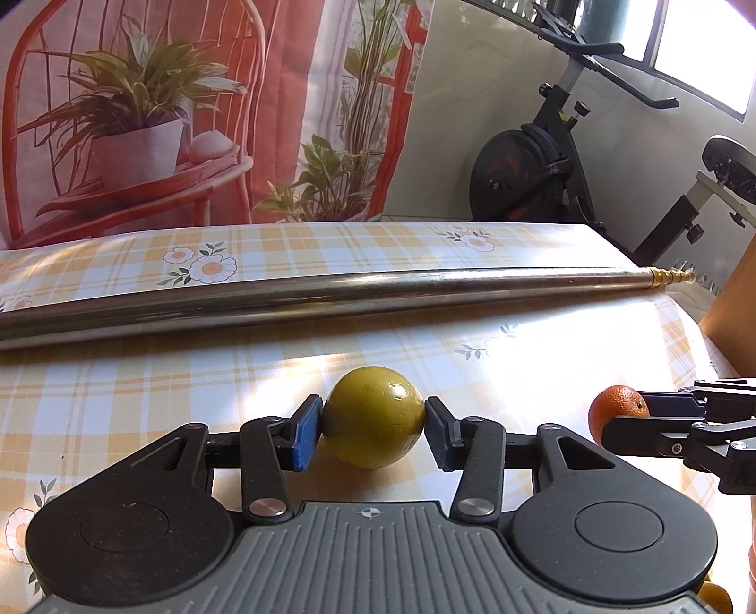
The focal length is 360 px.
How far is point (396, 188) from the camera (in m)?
1.343
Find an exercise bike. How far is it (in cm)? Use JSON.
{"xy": [528, 175], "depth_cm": 104.5}
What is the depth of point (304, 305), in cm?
21.4
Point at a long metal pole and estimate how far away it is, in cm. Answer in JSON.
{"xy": [261, 301], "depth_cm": 20.4}
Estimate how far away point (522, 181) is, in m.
1.078
